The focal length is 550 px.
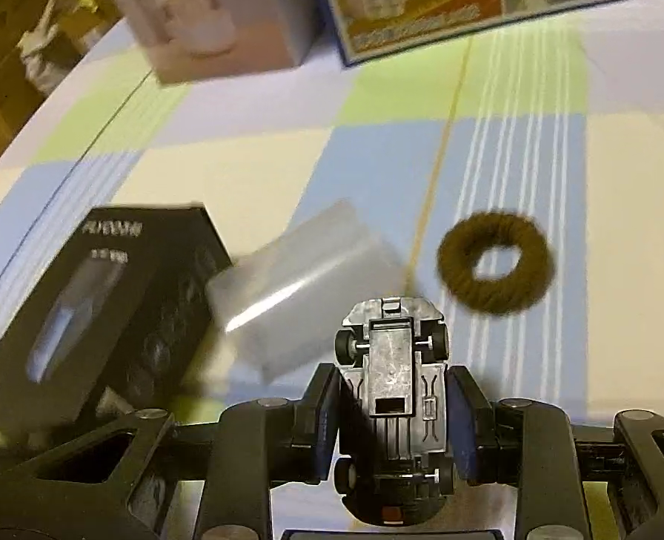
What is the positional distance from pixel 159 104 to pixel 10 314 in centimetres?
20.0

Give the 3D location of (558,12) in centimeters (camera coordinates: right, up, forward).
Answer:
(15.5, 17.9, 33.4)

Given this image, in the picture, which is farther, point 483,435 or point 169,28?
point 169,28

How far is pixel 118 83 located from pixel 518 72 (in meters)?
0.356

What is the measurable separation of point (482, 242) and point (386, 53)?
187 millimetres

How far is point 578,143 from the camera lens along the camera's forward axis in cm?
25.6

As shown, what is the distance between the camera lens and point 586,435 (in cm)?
8.6

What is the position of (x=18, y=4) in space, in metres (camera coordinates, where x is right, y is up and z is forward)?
(-0.694, 0.557, 0.965)

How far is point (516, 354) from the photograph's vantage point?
0.657 feet

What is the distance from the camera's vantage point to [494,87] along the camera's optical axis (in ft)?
0.996

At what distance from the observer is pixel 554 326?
20.2 cm

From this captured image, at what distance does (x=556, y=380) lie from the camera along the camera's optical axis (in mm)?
188

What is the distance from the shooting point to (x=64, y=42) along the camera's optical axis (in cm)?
94.9

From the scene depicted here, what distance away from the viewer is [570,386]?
0.185m

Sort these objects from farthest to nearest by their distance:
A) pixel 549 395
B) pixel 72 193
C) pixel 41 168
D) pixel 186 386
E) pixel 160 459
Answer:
pixel 41 168
pixel 72 193
pixel 186 386
pixel 549 395
pixel 160 459

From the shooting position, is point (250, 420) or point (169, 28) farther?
point (169, 28)

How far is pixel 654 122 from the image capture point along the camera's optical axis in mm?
249

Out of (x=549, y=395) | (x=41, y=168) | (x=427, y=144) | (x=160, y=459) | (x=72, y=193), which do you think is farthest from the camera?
(x=41, y=168)

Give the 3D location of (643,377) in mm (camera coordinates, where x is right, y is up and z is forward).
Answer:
(111, -40, 176)

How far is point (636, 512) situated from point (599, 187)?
201mm

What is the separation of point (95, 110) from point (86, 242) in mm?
264

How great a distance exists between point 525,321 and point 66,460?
0.176 metres
